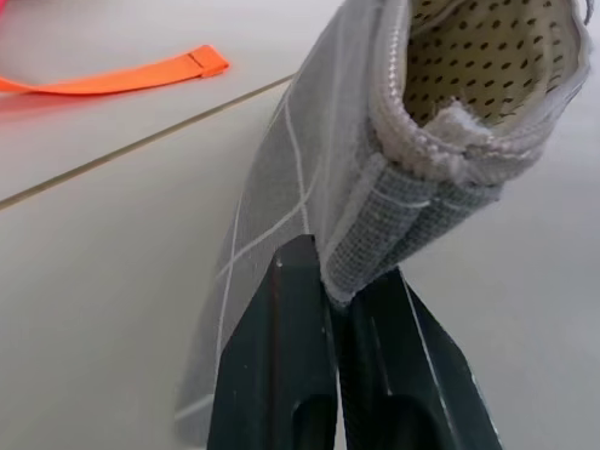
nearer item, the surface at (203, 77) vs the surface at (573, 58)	the surface at (573, 58)
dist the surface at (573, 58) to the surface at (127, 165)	18 centimeters
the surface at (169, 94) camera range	26 centimeters
